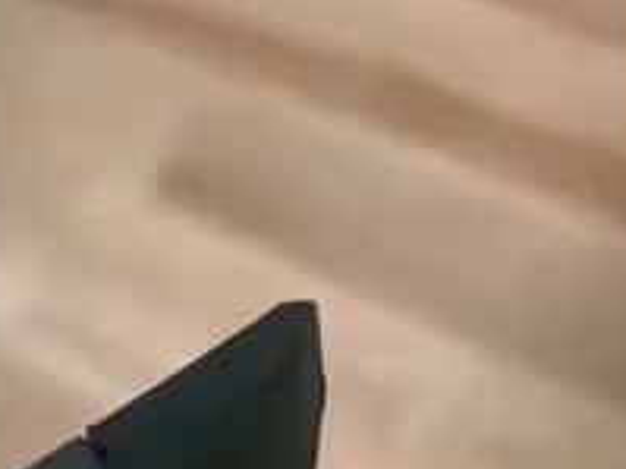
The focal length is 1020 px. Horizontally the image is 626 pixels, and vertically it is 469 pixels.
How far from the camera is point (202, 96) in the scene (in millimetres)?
305

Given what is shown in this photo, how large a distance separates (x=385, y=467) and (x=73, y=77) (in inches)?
5.86

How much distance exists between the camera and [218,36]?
30.6 cm

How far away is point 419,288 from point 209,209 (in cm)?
6.6

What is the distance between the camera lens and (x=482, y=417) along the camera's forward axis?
0.266m

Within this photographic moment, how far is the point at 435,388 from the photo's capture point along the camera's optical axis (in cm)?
27.1

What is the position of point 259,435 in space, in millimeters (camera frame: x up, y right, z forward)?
(-16, -4, 85)

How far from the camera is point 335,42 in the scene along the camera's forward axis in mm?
294

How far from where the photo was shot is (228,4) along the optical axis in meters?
0.307

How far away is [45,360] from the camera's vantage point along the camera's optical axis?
0.308 metres

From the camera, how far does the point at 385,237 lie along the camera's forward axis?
0.281 metres

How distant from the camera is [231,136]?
0.986 ft

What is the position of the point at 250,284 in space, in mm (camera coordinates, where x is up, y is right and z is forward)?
(-14, -16, 292)

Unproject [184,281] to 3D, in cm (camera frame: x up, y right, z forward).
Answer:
(-1.3, -3.5, 29.8)

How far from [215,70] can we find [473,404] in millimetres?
122
